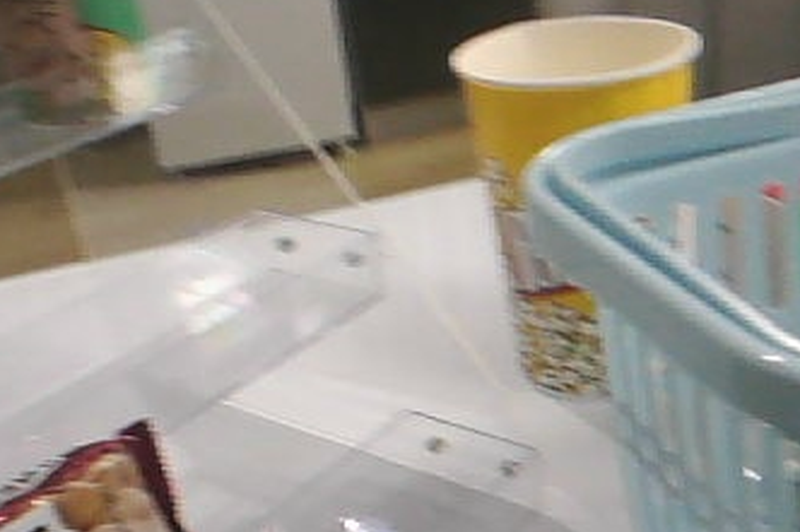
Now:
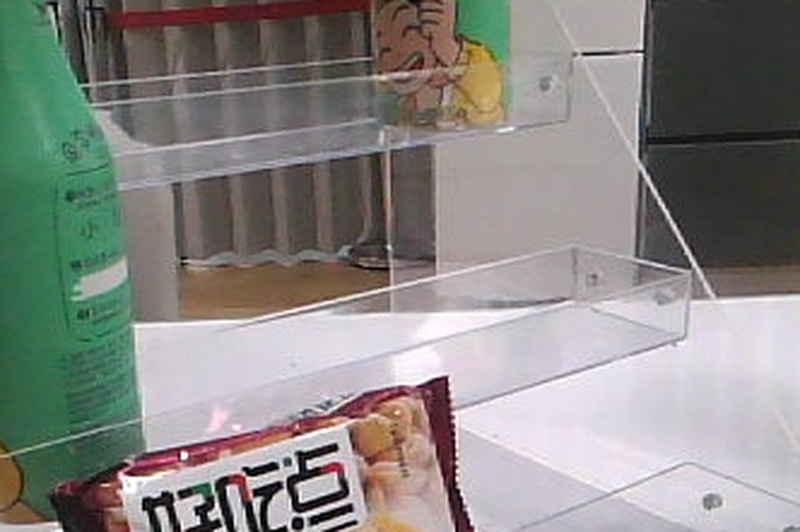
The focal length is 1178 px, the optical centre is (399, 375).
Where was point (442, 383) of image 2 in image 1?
[144, 429]
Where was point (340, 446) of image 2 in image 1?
[49, 526]
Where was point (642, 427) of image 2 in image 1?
[367, 359]
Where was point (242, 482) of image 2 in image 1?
out of view
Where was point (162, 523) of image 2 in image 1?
out of view
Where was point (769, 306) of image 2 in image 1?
[476, 198]
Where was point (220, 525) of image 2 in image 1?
out of view
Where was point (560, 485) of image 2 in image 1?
[295, 441]
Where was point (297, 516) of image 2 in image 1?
out of view
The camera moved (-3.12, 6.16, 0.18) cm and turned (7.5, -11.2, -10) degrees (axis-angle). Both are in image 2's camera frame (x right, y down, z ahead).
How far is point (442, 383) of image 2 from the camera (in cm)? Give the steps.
Same point in image 1: (144, 429)
Lens distortion: small
With the camera's turn undone = (144, 429) rotated by (-7.5, 11.2, 10) degrees = (357, 557)
Shift in y = 557 - 383 = 174 px
Pixels from centre = 557 - 375 = 182 px
Depth = (focal length * move down - pixels from centre * move ahead) / shift = (1178 * 6.16 - 182 * 0.18) / 174 = (7256.48 - 32.76) / 174 = 7223.72 / 174 = 41.5 cm
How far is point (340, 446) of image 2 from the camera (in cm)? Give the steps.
Same point in image 1: (49, 526)
Lens distortion: small
With the camera's turn undone = (49, 526) rotated by (-7.5, 11.2, 10) degrees = (249, 634)
Shift in y = 634 - 446 = 188 px
Pixels from centre = 634 - 375 = 259 px
Depth = (focal length * move down - pixels from centre * move ahead) / shift = (1178 * 6.16 - 259 * 0.18) / 188 = (7256.48 - 46.62) / 188 = 7209.86 / 188 = 38.4 cm
